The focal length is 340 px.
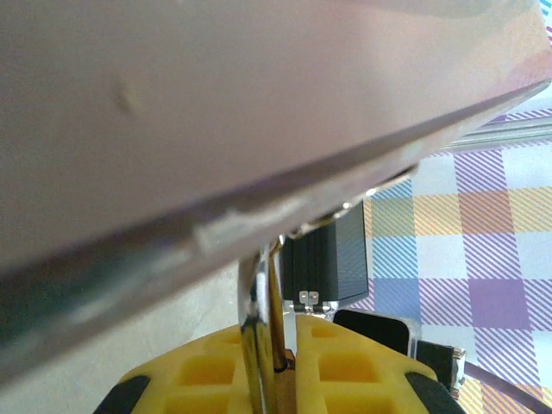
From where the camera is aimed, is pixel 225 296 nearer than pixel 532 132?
Yes

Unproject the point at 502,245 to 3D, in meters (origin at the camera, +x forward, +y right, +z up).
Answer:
(0.637, 0.439, -0.071)

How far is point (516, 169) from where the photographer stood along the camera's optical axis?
668 millimetres

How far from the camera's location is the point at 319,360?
6.8 centimetres

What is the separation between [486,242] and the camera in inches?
25.53

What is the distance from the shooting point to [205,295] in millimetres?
263

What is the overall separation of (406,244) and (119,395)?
71.6 cm

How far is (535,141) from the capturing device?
0.67m

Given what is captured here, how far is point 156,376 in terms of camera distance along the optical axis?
0.06 meters

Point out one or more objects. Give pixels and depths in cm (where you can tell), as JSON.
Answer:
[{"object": "shackle", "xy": [258, 294]}, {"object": "black case", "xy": [332, 259], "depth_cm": 38.6}]

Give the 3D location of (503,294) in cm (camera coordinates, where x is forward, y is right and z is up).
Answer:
(61.2, 42.4, -15.8)

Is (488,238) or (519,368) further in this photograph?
(488,238)

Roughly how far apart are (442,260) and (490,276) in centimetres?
8.5

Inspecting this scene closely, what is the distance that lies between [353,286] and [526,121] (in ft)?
1.66

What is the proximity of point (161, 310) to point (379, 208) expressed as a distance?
61.9 centimetres

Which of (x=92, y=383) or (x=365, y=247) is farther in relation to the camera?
(x=365, y=247)

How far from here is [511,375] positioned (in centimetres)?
57.1

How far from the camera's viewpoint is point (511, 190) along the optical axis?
0.66m
